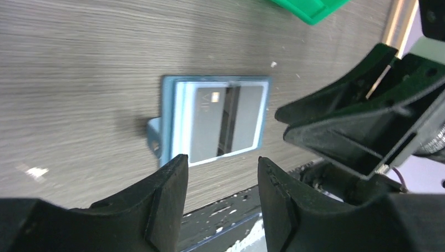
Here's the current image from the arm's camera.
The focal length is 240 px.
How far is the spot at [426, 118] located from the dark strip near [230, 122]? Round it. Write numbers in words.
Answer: Seven inches.
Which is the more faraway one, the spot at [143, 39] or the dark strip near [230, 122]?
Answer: The dark strip near [230, 122].
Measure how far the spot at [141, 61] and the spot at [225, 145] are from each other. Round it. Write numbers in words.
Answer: Six inches.
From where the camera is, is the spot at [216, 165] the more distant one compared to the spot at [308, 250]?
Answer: Yes.
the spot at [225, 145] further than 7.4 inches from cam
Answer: Yes.
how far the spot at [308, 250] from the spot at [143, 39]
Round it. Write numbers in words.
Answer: Eight inches.
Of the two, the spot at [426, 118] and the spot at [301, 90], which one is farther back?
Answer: The spot at [301, 90].
